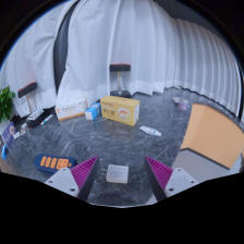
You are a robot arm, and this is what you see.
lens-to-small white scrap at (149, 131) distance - 38.5 centimetres
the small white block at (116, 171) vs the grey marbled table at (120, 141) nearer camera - the small white block
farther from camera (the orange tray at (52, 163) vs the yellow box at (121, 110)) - the yellow box
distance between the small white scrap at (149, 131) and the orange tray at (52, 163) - 37.6 centimetres
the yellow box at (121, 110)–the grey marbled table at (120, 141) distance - 13.9 centimetres
